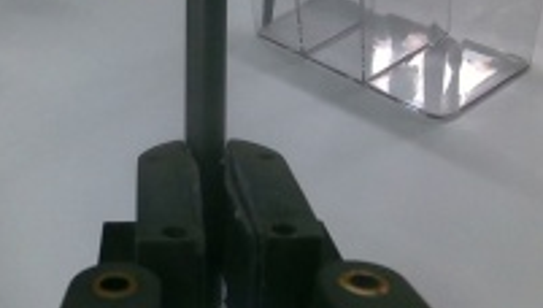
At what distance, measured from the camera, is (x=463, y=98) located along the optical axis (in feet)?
0.833

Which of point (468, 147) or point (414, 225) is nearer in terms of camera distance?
point (414, 225)

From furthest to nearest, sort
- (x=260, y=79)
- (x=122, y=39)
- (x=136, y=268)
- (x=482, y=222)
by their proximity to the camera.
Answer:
1. (x=122, y=39)
2. (x=260, y=79)
3. (x=482, y=222)
4. (x=136, y=268)

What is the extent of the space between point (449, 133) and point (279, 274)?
0.186 metres

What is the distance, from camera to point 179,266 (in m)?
0.074

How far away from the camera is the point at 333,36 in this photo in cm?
27.6

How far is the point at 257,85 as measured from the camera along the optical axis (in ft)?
0.963

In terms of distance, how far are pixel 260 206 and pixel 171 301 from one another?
17 millimetres

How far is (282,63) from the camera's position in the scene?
0.999 ft

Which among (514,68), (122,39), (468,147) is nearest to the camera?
(468,147)

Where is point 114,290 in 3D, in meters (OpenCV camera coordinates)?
(-0.019, 0.016, 0.068)

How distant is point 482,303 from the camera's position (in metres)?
0.187

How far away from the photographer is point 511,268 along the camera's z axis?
7.69 inches

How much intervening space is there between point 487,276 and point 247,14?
0.703 ft

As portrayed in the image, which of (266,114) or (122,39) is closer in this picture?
(266,114)

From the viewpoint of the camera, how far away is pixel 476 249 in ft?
0.662

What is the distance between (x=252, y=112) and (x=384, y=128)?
0.195ft

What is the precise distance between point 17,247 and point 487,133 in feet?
0.625

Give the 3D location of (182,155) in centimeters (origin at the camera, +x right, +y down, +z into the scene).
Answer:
(-1.4, 0.0, 8.8)

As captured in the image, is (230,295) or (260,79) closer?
(230,295)

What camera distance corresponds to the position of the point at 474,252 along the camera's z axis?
20.2 cm

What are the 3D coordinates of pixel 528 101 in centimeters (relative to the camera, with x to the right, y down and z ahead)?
(9.9, -2.1, 25.7)
